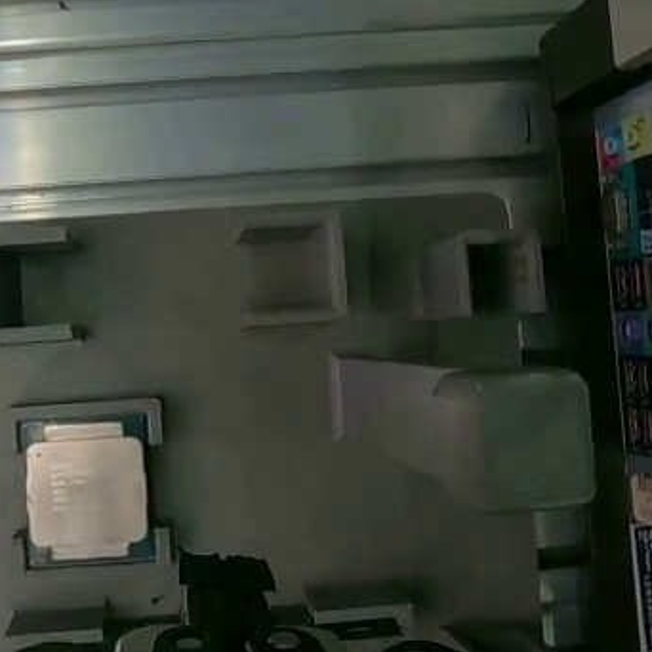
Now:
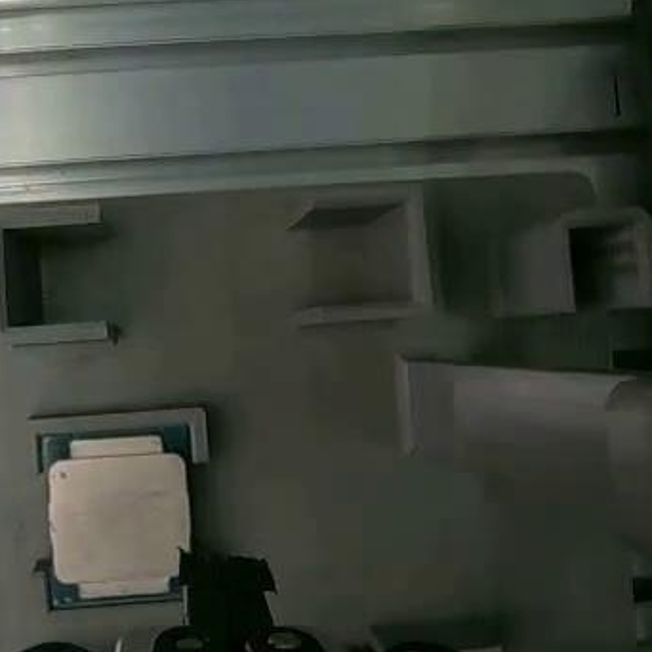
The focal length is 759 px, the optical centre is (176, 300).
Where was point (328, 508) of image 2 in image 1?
[269, 485]
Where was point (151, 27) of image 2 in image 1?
[118, 68]
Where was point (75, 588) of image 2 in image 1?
[48, 550]
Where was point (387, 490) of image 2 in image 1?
[321, 471]
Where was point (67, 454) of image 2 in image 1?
[42, 438]
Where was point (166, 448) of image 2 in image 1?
[126, 433]
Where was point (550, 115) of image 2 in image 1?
[468, 142]
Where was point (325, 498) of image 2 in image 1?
[266, 477]
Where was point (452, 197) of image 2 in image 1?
[379, 215]
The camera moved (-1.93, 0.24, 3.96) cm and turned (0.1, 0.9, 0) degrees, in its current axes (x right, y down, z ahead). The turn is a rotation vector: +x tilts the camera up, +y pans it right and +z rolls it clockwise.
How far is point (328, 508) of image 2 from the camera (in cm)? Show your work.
In image 1: (269, 485)
Lens distortion: small
Corrected for the turn = (269, 485) rotated by (-0.1, -0.9, 0) degrees = (257, 486)
Parallax in x = 257 − 328 = -71 px
Pixels from centre = 257 − 176 = 81 px
Depth = (focal length × move right − pixels from centre × move ahead) ÷ parallax = (759 × (-1.93) − 81 × 3.96) ÷ (-71) = (-1464.87 − 320.76) ÷ (-71) = -1785.63 ÷ (-71) = 25.1 cm
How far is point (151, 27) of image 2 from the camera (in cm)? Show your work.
In image 1: (118, 68)
Lens distortion: small
Corrected for the turn = (118, 68) rotated by (-0.1, -0.9, 0) degrees = (106, 69)
Parallax in x = 106 − 151 = -45 px
Pixels from centre = 106 − 176 = -70 px
Depth = (focal length × move right − pixels from centre × move ahead) ÷ parallax = (759 × (-1.93) − (-70) × 3.96) ÷ (-45) = (-1464.87 − (-277.2)) ÷ (-45) = -1187.67 ÷ (-45) = 26.4 cm
